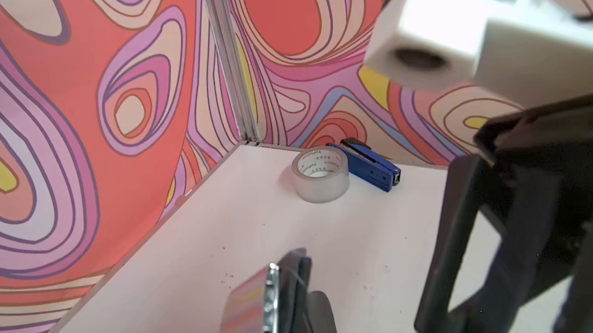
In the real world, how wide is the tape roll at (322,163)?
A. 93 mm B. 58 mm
A
